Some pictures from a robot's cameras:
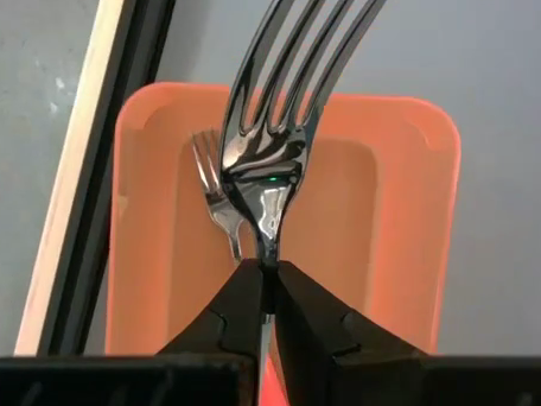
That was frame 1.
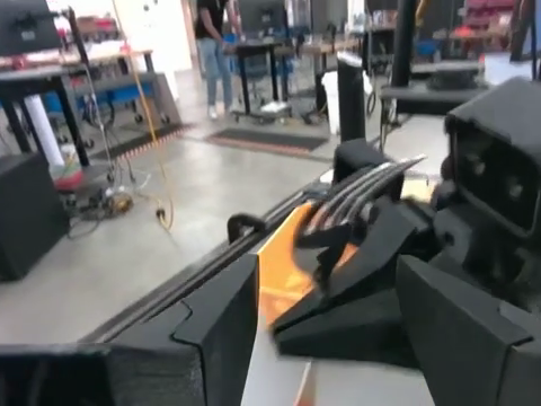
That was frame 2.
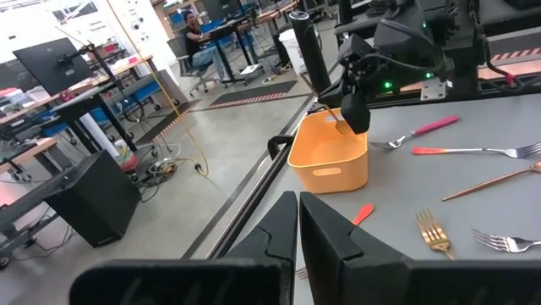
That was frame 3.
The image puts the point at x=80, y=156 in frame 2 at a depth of 328 centimetres.
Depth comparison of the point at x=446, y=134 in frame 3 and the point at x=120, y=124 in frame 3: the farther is the point at x=120, y=124 in frame 3.
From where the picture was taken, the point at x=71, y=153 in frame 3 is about 308 centimetres away.
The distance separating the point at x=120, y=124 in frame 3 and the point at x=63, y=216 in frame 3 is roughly 152 centimetres.
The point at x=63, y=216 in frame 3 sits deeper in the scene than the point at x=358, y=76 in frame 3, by 157 centimetres.
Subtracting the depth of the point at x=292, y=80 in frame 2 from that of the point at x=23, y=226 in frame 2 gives -281 centimetres.
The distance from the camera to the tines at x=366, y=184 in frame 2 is 20 centimetres.
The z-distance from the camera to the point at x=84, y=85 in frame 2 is 337 centimetres.
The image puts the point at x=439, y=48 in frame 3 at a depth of 39 centimetres.
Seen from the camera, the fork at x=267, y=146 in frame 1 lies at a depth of 9 centimetres.
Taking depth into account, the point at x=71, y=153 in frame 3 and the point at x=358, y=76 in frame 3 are 359 centimetres apart.
